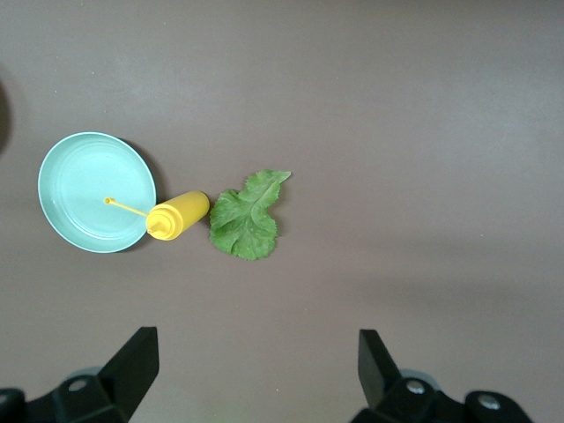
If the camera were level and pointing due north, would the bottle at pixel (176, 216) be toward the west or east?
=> west
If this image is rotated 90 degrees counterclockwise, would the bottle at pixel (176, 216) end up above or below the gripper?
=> below
